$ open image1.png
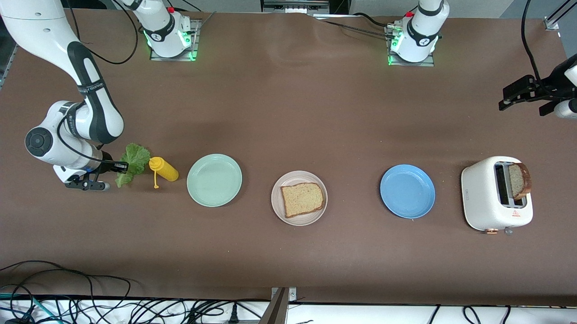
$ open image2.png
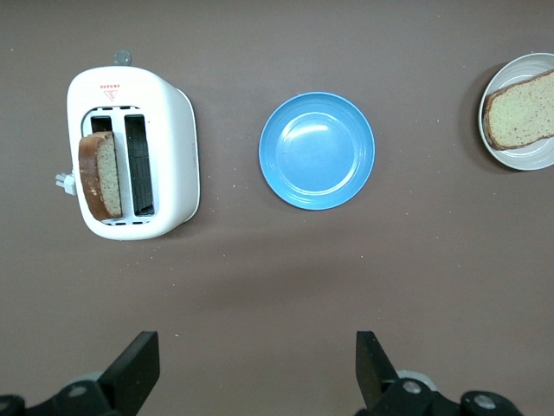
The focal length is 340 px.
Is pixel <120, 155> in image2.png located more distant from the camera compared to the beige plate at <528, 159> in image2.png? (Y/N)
N.
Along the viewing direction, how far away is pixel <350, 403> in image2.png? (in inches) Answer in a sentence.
The z-distance from the camera to pixel <350, 403> in image2.png is 26.6 inches.
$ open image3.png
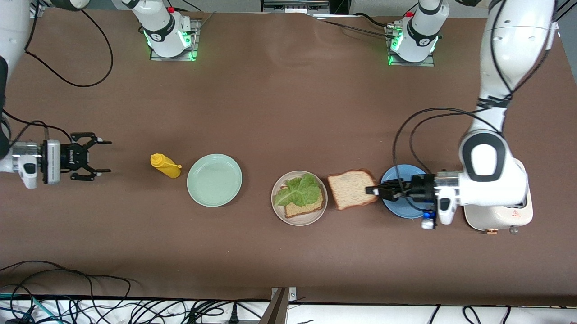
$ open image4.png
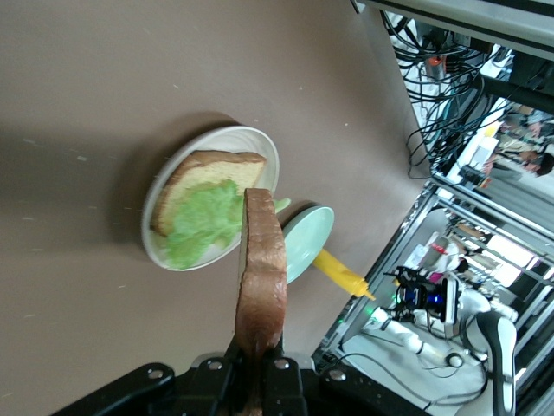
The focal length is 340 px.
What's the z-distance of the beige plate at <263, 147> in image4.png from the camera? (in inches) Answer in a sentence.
The distance from the camera to the beige plate at <263, 147> in image4.png is 16.7 inches.
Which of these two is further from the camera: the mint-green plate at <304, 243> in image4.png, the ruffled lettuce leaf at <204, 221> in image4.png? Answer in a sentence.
Of the pair the mint-green plate at <304, 243> in image4.png and the ruffled lettuce leaf at <204, 221> in image4.png, the one farther out is the mint-green plate.
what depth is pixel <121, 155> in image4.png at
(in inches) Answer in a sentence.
Seen from the camera, pixel <121, 155> in image4.png lies at a depth of 11.9 inches.
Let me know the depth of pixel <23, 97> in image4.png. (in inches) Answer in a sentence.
The camera's distance to pixel <23, 97> in image4.png comes out to 8.9 inches.
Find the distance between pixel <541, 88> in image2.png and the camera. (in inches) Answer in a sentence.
From where the picture was taken, pixel <541, 88> in image2.png is about 22.6 inches away.
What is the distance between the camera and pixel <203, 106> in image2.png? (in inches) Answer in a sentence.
From the lens, pixel <203, 106> in image2.png is about 22.6 inches away.
